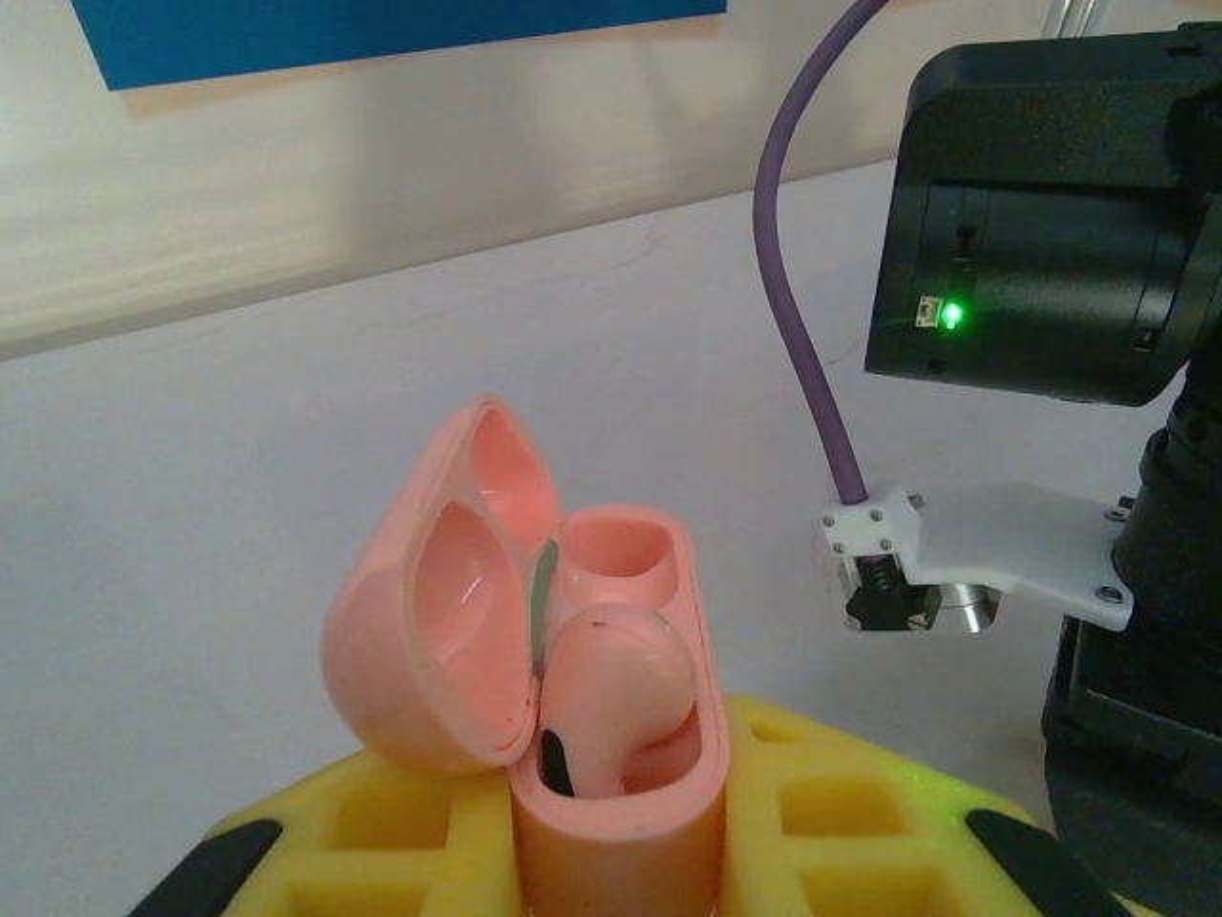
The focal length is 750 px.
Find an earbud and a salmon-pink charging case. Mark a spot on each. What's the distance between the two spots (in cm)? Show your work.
Earbud: pixel (617, 696), depth ≈ 6.8 cm
Salmon-pink charging case: pixel (464, 648), depth ≈ 7.1 cm
Difference in the image plane ≈ 1.5 cm
Depth difference = 7.1 - 6.8 = 0.3 cm
Straight-line distance = √(difference in the image plane² + depth difference²) = √(1.5² + 0.3²) = 1.5 cm
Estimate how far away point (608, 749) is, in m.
0.070
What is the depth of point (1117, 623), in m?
0.181
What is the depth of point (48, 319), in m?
0.463
